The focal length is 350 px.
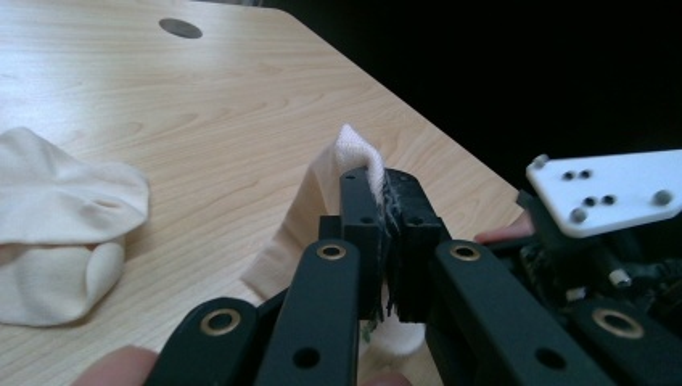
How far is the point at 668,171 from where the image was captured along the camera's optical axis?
14.3 cm

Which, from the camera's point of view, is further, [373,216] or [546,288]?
[546,288]

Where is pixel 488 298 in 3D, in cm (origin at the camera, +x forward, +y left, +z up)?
(6.1, -2.6, -1.8)

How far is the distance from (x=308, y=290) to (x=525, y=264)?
6.61 inches

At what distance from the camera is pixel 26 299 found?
0.162 meters

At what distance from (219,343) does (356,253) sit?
0.103ft

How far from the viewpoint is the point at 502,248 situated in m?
0.205

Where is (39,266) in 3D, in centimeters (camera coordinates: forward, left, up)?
(16.8, 14.7, -3.5)

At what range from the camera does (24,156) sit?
19.8 cm

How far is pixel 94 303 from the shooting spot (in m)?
0.173

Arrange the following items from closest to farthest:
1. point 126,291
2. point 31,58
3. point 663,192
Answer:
point 663,192 < point 126,291 < point 31,58

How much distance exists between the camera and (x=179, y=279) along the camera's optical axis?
0.205 metres

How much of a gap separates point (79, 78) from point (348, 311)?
0.343 m

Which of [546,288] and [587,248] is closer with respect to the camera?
[587,248]

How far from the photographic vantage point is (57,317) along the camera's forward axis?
16.4cm

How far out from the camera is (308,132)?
14.70 inches

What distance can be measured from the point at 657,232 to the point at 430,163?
311 mm

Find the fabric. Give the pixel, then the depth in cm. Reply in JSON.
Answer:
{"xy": [359, 151], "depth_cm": 13.0}
